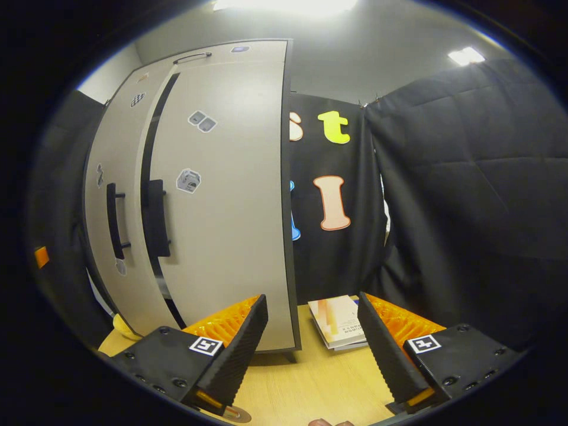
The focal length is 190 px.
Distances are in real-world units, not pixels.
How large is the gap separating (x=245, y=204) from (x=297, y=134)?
755 mm

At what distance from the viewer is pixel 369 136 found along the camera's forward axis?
0.993 m

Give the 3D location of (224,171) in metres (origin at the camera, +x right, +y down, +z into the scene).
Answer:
(-0.106, -0.081, 0.314)

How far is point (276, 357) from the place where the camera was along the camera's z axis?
46.5 centimetres

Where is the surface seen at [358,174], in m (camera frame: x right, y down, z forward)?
(0.411, -0.251, 0.981)

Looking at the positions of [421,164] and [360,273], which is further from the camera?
[360,273]

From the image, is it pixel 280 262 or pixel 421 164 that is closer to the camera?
pixel 280 262

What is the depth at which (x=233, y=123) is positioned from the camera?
305 mm

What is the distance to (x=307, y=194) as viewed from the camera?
90.7cm

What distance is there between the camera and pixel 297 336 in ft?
1.225

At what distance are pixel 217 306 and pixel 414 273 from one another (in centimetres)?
87.0

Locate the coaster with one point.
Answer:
[238,414]

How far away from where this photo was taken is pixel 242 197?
0.324 m

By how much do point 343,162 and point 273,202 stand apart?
779 millimetres

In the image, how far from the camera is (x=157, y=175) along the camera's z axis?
0.296 meters

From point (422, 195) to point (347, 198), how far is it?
397mm

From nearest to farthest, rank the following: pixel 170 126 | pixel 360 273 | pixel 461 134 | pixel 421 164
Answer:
pixel 170 126
pixel 461 134
pixel 421 164
pixel 360 273

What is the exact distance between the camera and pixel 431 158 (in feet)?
1.950

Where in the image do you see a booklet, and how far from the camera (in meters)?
(339, 322), 0.506 meters
